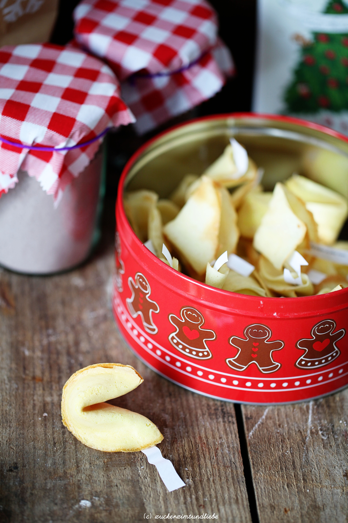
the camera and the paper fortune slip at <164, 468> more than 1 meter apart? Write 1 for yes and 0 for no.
0

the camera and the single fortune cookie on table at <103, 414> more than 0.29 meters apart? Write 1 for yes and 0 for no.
1

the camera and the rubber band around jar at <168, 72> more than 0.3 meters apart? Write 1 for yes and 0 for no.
1

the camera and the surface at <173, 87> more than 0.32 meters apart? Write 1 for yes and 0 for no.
1

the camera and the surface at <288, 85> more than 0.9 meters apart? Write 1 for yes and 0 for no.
0

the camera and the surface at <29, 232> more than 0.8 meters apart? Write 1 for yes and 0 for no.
0

